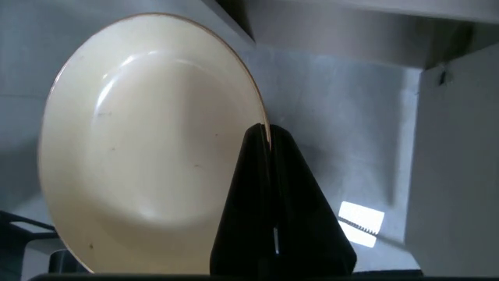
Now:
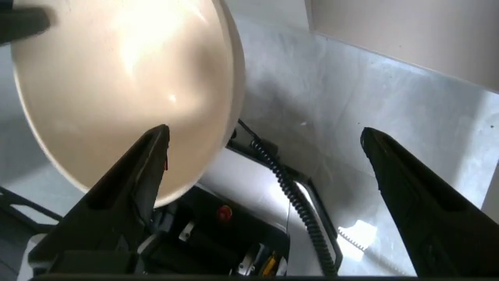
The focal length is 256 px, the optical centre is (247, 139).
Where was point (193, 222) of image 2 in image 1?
hidden
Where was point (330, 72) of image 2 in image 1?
[282, 73]
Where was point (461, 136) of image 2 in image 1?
[394, 107]
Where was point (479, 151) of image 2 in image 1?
[410, 116]
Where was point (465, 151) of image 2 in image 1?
[400, 118]
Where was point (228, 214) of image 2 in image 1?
hidden
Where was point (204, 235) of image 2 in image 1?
hidden
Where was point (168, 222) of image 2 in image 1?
hidden
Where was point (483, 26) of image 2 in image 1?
[373, 20]
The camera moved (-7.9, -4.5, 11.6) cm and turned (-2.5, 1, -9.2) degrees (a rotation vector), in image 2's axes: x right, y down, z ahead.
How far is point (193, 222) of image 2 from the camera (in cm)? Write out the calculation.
Match in image 1: hidden, so can't triangulate
Estimated depth: about 53.9 cm
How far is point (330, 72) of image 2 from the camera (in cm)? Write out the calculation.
Match in image 1: (282, 73)
Lens distortion: small
Corrected for the turn = (282, 73) rotated by (2.5, -1, 9.2) degrees = (289, 67)
Disparity in x = 289 - 330 = -41 px
Pixels from centre = 289 - 247 = 42 px
Depth = (focal length * move right - pixels from centre * move ahead) / disparity = (256 * (-7.9) - 42 * 11.6) / (-41) = (-2022.4 - 487.2) / (-41) = -2509.6 / (-41) = 61.2 cm
